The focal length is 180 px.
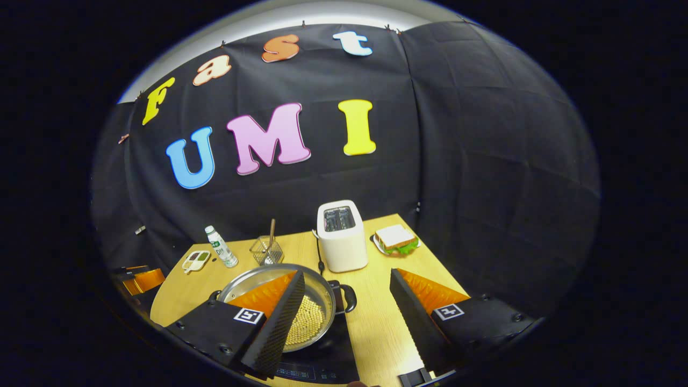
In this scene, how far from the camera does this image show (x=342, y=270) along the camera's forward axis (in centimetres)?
48.5

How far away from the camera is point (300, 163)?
803 millimetres

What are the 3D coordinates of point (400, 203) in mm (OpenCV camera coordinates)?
(341, 44, 1030)

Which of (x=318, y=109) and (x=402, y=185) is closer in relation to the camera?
(x=318, y=109)

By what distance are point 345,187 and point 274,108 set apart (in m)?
0.587

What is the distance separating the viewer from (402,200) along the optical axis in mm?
1027

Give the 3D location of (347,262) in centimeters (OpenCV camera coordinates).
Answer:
(0.7, 21.1, 47.0)

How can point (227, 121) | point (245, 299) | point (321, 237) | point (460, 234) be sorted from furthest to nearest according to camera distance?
point (460, 234)
point (227, 121)
point (321, 237)
point (245, 299)

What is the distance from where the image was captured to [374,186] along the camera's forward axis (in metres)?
0.945

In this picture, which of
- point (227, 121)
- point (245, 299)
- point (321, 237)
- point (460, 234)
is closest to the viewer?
point (245, 299)

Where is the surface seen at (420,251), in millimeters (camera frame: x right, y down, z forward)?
(252, 204, 518)

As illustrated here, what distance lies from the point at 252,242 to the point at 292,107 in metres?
0.755

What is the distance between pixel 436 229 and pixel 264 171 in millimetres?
1057

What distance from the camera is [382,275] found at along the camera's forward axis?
45.4 cm

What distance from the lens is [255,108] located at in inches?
25.40

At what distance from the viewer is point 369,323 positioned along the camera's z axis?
300 millimetres

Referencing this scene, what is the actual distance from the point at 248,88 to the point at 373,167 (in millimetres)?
824

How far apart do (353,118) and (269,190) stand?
0.590 m

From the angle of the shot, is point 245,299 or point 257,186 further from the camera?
point 257,186

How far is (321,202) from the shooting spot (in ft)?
2.948

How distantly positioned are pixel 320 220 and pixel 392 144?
2.092ft

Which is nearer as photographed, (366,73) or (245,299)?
(245,299)

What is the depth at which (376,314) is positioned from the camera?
32.4 cm
